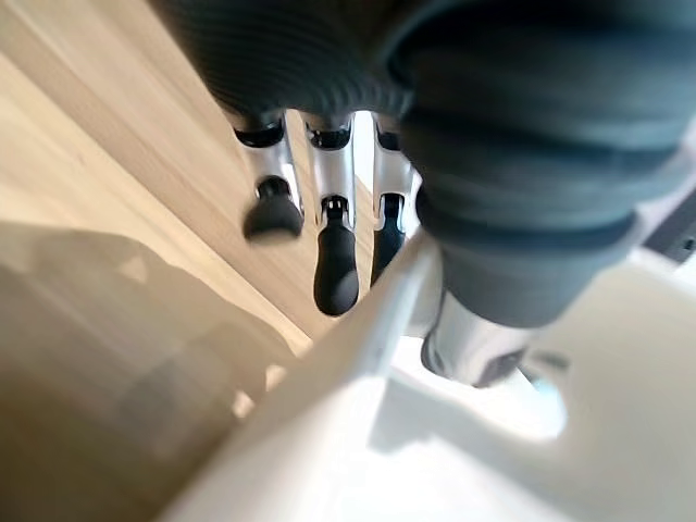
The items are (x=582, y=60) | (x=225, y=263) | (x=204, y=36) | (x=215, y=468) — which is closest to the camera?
(x=582, y=60)

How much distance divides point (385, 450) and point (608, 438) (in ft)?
0.420

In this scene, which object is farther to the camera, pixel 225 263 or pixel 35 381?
pixel 225 263

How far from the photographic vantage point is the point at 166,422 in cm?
9.3

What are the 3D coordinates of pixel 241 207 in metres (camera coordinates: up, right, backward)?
(0.024, -0.044, -0.122)

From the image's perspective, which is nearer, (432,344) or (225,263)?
(432,344)

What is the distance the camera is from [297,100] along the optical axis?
71 mm

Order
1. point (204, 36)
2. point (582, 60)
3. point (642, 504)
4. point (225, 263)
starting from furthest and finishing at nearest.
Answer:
point (642, 504) → point (225, 263) → point (204, 36) → point (582, 60)

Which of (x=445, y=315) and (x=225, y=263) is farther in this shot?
(x=225, y=263)

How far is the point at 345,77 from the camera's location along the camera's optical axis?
6.1cm

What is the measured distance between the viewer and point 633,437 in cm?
15.2

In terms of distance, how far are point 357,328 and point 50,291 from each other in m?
0.078

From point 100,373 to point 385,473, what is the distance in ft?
0.269

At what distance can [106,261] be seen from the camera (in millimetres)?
86

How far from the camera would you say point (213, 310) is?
106mm

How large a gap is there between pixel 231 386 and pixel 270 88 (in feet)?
0.287

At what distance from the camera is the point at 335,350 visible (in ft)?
0.247

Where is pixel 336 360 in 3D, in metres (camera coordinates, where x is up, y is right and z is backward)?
(-0.019, -0.005, -0.069)

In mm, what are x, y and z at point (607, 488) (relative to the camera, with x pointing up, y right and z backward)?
(-99, 113, -148)

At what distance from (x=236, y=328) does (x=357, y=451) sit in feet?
0.182

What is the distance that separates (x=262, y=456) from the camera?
65mm

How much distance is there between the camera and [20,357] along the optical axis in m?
0.077

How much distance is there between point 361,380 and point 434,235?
0.098 ft
